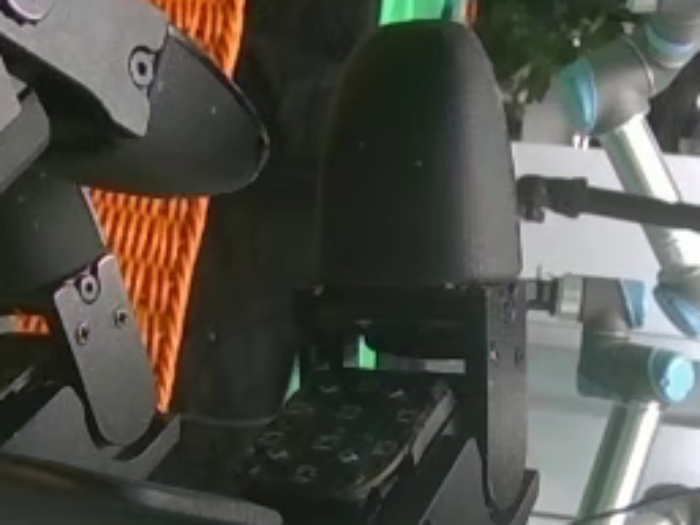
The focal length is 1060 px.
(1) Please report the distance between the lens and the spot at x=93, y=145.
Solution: Approximately 0.147 meters.
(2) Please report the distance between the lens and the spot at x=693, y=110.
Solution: Approximately 5.386 meters.
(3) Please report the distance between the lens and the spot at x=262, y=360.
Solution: Approximately 0.923 meters.
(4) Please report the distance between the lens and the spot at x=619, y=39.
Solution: Approximately 1.587 meters.
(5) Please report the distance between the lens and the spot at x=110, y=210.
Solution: Approximately 0.487 meters.
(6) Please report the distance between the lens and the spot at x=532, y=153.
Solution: Approximately 2.146 meters.
